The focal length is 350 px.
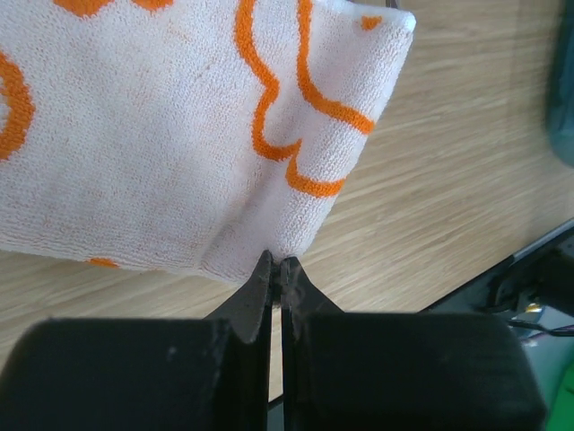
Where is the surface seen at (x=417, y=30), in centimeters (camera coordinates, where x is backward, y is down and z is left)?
(-20.4, -10.9, -7.6)

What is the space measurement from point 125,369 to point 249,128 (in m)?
0.136

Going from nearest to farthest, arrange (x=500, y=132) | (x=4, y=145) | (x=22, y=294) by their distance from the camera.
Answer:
(x=4, y=145) → (x=22, y=294) → (x=500, y=132)

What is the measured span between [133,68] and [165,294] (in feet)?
0.337

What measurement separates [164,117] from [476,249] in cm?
30.2

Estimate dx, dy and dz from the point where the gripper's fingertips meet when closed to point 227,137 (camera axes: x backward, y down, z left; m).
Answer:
(-0.003, -0.053, 0.023)

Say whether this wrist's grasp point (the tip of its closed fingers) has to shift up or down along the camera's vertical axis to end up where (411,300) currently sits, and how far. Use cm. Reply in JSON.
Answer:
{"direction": "down", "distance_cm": 5.1}

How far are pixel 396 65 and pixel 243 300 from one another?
0.119 metres

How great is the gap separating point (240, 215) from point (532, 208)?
0.342m

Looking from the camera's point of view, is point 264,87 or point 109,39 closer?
point 109,39

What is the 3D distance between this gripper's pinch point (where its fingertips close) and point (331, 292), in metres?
0.099

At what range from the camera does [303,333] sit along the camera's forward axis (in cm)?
4.0

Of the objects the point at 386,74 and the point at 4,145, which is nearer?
the point at 4,145

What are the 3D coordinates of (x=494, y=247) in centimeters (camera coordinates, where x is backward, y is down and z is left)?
(-34.4, 2.9, -20.4)

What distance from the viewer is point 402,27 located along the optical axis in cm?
14.6

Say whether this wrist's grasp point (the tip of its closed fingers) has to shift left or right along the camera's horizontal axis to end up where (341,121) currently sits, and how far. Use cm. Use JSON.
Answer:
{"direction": "right", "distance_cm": 2.6}

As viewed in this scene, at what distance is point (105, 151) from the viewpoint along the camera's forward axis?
13.0 cm

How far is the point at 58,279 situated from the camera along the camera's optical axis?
14.4cm

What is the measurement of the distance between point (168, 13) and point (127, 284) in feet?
0.373

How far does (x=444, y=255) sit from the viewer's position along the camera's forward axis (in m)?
0.299

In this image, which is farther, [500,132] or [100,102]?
[500,132]

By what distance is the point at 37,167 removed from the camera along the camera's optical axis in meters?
0.120

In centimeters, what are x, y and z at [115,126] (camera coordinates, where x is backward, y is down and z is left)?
(-12.9, -3.4, 6.4)

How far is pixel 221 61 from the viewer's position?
14.1cm

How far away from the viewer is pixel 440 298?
1.057ft

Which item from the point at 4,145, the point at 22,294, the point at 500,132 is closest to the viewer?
the point at 4,145

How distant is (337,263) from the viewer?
231 mm
